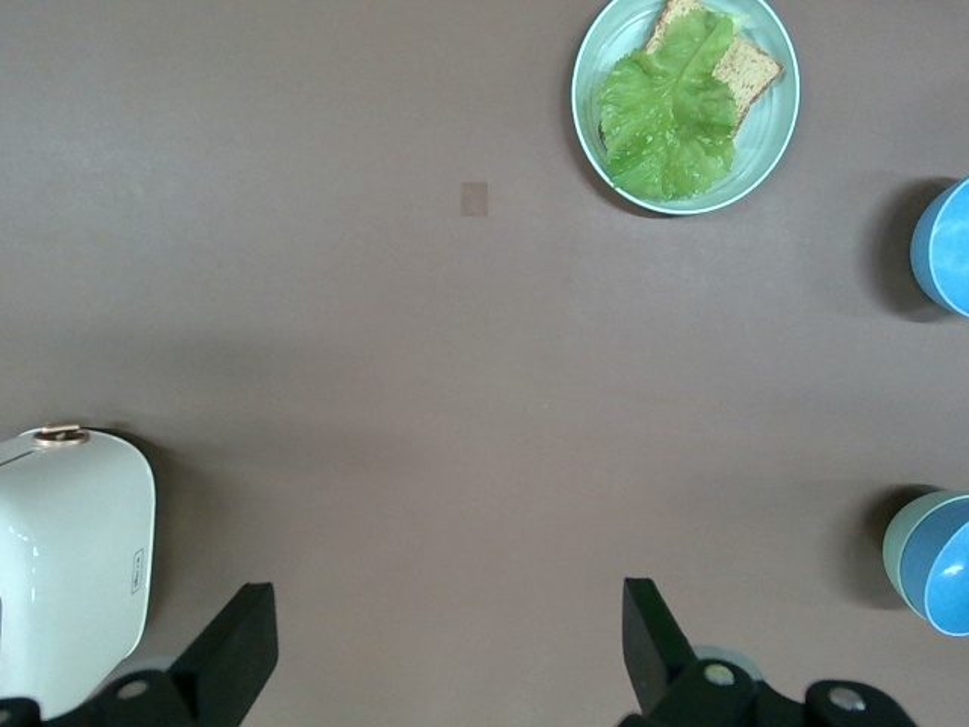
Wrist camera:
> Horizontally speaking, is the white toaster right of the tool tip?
no
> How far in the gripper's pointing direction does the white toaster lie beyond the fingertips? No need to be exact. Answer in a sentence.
For the fingertips to be even with the white toaster, the arm must advance 0.29 metres.
